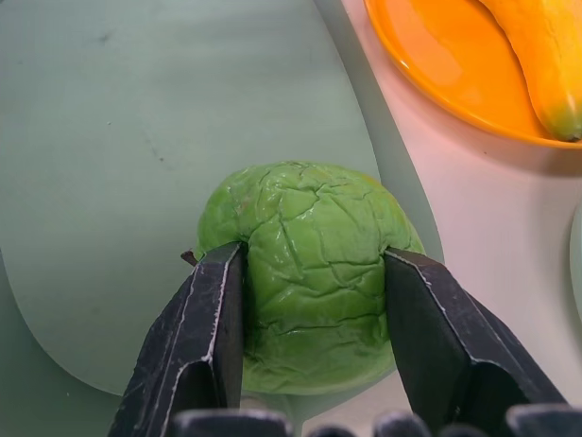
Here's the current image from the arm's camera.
Question: quick check: the surface at (487, 53) or the surface at (422, 214) closer to cam?
Answer: surface at (422, 214)

Question: How far does the camera sit from the surface at (363, 161)? Answer in cm.
Answer: 18.6

Question: Which object, the surface at (35, 165) or the surface at (565, 216), has more distance to the camera?
Answer: surface at (565, 216)

